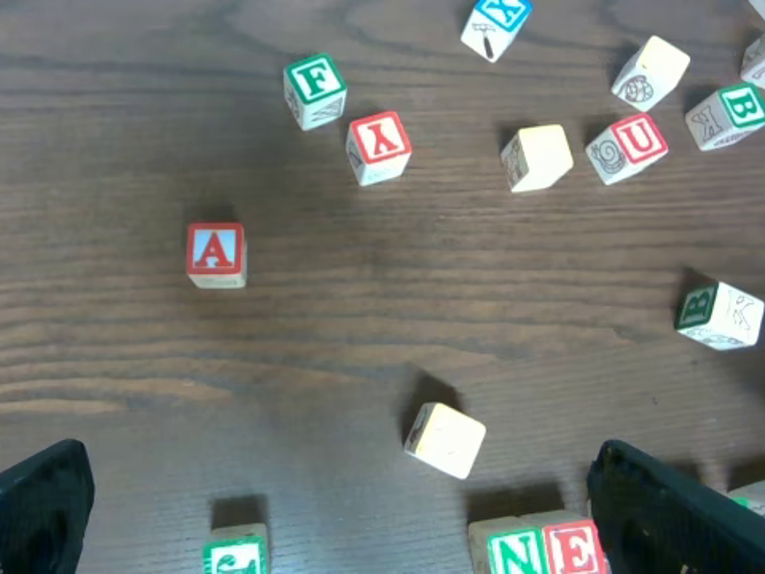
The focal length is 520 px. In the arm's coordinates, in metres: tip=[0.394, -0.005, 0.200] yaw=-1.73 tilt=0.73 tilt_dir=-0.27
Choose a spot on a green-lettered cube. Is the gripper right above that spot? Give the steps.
Green-lettered cube: at (721, 311)
Going straight down, the gripper lands at: (298, 444)
Error right in the picture ≈ 0.246 m
Error up in the picture ≈ 0.076 m
Picture right, in the arm's axes = (cos(yaw), sin(yaw)) = (cos(-1.73), sin(-1.73)) = (-0.159, -0.987)
Picture up, in the arm's axes = (-sin(yaw), cos(yaw)) = (0.987, -0.159)
Move = error right × picture right + error up × picture up = 0.246 × (-0.159, -0.987) + 0.076 × (0.987, -0.159) = (0.036, -0.255) m
New position = tip + move = (0.394, -0.005) + (0.036, -0.255) = (0.430, -0.260) m
Distance to move = √(0.036² + (-0.255)²) = 0.258 m
Lined up (within 0.02 m)? 0.258 ≥ 0.02, so no
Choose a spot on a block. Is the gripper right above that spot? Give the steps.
Block: at (649, 77)
Going straight down, the gripper lands at: (298, 444)
Error right in the picture ≈ 0.226 m
Error up in the picture ≈ 0.236 m
Picture right, in the arm's axes = (cos(yaw), sin(yaw)) = (cos(-1.73), sin(-1.73)) = (-0.159, -0.987)
Picture up, in the arm's axes = (-sin(yaw), cos(yaw)) = (0.987, -0.159)
Move = error right × picture right + error up × picture up = 0.226 × (-0.159, -0.987) + 0.236 × (0.987, -0.159) = (0.197, -0.261) m
New position = tip + move = (0.394, -0.005) + (0.197, -0.261) = (0.591, -0.266) m
Distance to move = √(0.197² + (-0.261)²) = 0.327 m
Lined up (within 0.02 m)? 0.327 ≥ 0.02, so no
